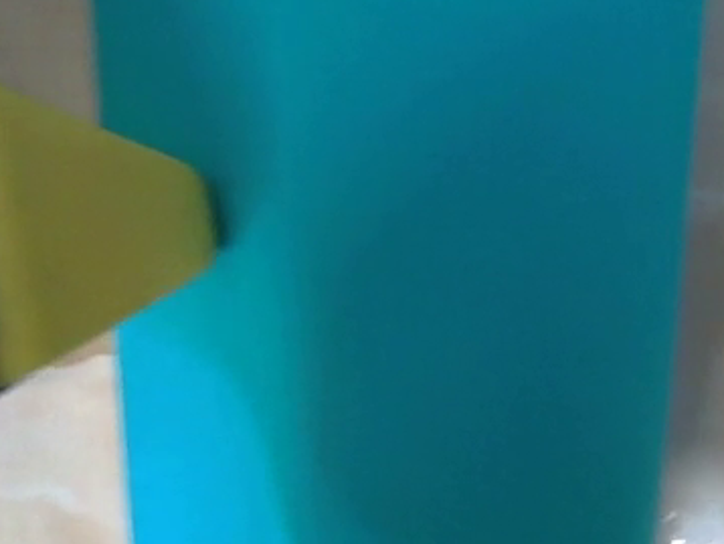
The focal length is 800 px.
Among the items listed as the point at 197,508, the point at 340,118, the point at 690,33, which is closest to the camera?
the point at 690,33

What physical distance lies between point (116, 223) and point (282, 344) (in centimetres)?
3.2

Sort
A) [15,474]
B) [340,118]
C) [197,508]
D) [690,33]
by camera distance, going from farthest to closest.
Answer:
[15,474]
[197,508]
[340,118]
[690,33]

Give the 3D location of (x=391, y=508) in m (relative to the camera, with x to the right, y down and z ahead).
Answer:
(0.005, 0.037, 0.122)

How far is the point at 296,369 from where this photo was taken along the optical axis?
12.5cm

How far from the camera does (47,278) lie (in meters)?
0.097

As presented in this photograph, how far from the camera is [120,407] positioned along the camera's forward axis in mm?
146

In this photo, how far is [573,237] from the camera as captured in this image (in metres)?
0.102

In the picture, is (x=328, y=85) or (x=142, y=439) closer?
(x=328, y=85)

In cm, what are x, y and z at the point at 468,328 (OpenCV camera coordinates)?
(1.5, 0.8, 11.1)

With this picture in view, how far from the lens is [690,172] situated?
9.5cm

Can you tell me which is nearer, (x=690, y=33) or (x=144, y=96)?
(x=690, y=33)

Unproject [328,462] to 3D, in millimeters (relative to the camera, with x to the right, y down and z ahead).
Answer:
(-5, 30, 126)

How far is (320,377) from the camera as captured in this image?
0.405 feet

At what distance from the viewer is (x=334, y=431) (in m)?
0.124

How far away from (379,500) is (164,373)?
0.043m

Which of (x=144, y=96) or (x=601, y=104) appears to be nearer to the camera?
(x=601, y=104)

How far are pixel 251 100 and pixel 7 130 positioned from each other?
3.6 cm

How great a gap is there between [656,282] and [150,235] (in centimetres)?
6.7

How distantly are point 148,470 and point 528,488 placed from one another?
7.0 centimetres

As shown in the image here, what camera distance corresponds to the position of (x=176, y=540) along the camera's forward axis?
144 mm

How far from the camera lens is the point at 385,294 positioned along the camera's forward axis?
0.116m
